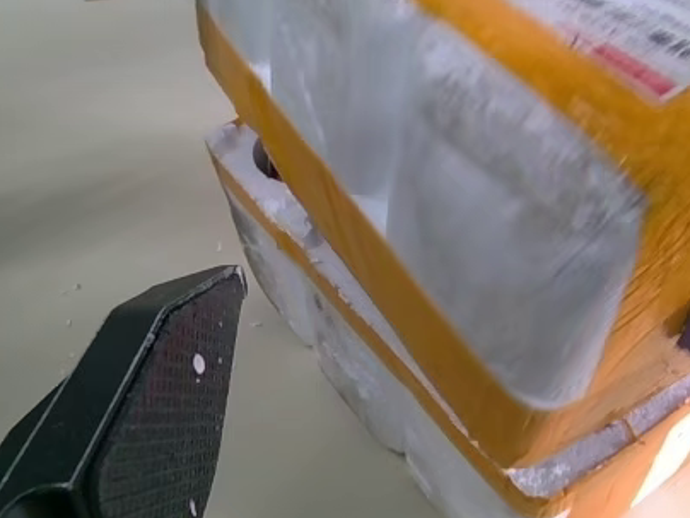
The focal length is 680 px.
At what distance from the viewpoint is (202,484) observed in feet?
0.277

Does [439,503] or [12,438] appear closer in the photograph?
[12,438]

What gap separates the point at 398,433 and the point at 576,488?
98 millimetres

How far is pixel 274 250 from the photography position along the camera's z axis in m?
0.321

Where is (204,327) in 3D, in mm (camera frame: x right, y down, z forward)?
(-18, 9, 87)

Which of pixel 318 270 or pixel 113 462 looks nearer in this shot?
pixel 113 462

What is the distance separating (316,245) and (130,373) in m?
0.216

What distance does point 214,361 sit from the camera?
0.091m

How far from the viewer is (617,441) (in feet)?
0.699

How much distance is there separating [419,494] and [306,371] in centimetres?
8.9

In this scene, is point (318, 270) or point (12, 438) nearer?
point (12, 438)

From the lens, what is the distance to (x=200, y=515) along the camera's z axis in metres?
0.083

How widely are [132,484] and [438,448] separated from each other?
0.203 m

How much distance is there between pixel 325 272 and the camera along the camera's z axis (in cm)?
27.5

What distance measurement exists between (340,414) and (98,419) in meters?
0.283

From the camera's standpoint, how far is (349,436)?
0.331 m

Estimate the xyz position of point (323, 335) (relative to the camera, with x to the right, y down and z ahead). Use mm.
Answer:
(-10, 36, 318)

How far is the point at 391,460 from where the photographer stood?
31.9 cm

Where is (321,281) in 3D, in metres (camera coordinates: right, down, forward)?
(-0.009, 0.009, 0.282)

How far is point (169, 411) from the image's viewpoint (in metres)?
0.076

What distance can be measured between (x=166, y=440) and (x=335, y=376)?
0.262 meters
